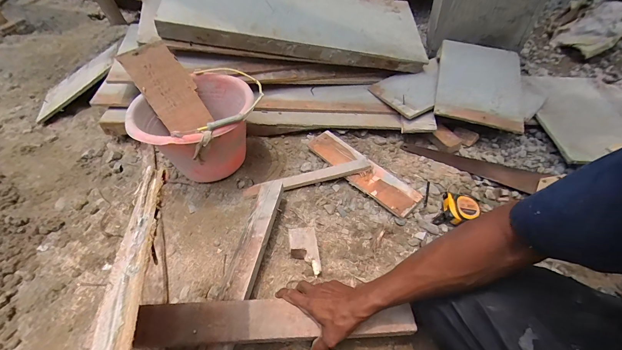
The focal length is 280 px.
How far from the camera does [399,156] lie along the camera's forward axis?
85.2cm

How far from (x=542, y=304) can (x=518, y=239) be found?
0.433 feet

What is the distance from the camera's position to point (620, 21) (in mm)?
1184

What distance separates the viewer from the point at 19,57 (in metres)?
1.38

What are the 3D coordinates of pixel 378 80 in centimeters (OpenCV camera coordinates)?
(24.4, -33.8, 100.2)

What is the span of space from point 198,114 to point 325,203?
41.9 cm

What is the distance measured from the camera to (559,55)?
128.0cm

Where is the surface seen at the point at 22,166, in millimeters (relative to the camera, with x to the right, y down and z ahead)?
(-896, -26, 865)

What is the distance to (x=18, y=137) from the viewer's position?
0.97 meters

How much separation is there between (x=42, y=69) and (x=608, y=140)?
220.9cm

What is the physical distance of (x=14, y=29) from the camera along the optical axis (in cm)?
161.1

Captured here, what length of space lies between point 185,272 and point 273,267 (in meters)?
0.19

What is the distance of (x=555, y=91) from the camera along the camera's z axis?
0.98 metres

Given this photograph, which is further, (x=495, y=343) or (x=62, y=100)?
(x=62, y=100)

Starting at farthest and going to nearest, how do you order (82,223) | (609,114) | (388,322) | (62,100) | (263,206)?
(62,100) → (609,114) → (82,223) → (263,206) → (388,322)

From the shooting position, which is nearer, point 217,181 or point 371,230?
point 371,230

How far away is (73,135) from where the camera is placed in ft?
3.13

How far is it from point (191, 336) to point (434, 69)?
1.08 m

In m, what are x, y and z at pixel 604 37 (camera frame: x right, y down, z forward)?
(1.243, -0.584, 1.180)

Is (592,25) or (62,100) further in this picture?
(592,25)

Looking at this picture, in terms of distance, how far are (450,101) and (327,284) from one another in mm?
824

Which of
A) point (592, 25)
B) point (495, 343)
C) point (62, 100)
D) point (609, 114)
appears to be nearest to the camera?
point (495, 343)

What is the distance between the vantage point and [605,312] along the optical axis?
0.34 m
